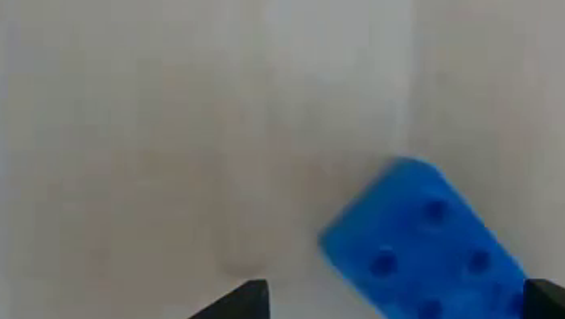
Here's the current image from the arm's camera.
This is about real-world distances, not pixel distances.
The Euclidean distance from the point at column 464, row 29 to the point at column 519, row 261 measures 66 mm.
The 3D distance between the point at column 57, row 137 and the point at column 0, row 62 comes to 19 mm.
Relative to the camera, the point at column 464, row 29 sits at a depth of 133 mm.
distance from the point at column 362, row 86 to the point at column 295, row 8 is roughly 24 mm
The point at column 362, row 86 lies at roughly 131 mm from the camera.
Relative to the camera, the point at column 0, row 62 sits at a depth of 120 mm.
